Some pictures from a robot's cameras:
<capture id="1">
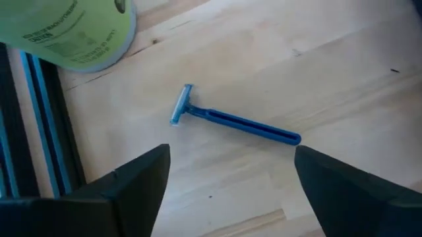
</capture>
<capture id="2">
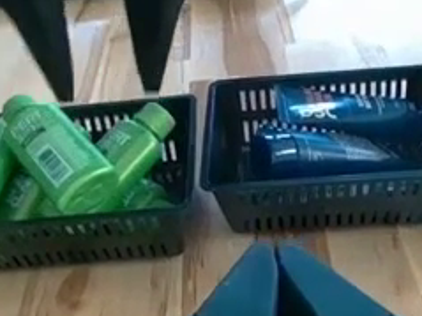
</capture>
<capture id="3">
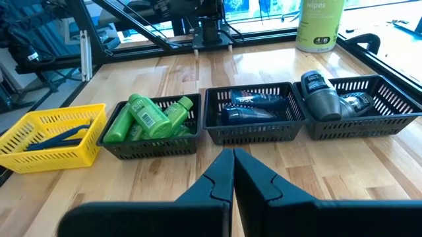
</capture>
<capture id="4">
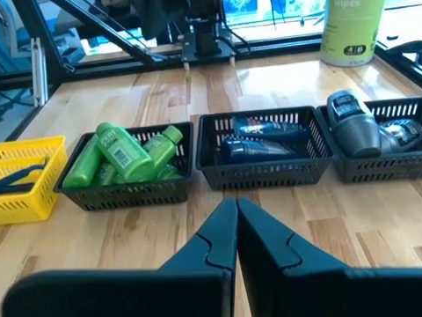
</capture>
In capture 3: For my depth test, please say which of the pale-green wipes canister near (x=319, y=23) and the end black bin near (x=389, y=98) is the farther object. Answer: The pale-green wipes canister is further away.
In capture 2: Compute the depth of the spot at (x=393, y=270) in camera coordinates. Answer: Its depth is about 31.6 centimeters.
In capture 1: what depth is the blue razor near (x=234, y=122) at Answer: Roughly 20.0 centimeters.
